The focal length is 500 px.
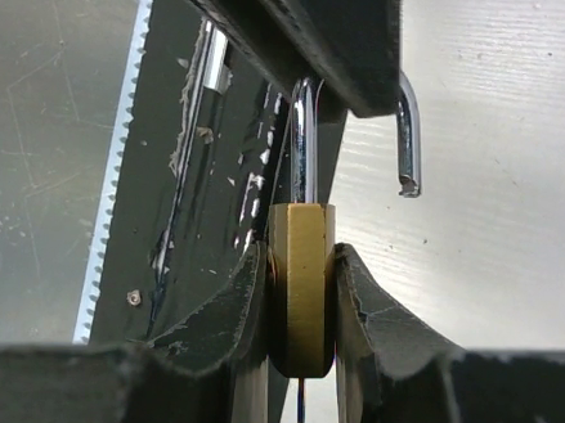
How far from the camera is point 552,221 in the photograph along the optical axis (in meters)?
0.257

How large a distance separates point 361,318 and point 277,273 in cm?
3.2

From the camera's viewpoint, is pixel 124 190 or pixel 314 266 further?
pixel 124 190

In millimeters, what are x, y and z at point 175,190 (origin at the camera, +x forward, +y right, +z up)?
(350, -73, 14)

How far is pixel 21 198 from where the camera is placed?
41.2cm

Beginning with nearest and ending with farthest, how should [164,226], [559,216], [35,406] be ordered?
[35,406] → [559,216] → [164,226]

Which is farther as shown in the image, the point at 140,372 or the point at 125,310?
the point at 125,310

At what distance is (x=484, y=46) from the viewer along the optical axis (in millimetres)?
271

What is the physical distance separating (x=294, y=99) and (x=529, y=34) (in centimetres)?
20.2

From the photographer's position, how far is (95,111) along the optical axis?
0.380 metres

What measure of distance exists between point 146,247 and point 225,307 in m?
0.278

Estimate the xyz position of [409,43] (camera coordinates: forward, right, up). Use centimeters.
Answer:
(28.8, 7.5, 9.9)

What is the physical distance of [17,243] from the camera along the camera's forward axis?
16.29 inches

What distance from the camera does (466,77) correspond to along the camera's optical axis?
27.5 cm

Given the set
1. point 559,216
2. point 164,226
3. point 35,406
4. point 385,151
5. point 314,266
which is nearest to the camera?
point 35,406

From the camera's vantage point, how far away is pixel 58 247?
0.396 meters

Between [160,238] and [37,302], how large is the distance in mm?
130

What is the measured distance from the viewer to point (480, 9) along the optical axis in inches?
10.68

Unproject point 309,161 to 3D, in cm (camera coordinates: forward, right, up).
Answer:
(11.9, 0.7, 1.2)

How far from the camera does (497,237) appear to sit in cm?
26.9

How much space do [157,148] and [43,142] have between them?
0.362 feet

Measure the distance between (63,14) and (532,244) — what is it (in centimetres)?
37.2

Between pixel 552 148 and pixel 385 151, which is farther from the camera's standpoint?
pixel 385 151
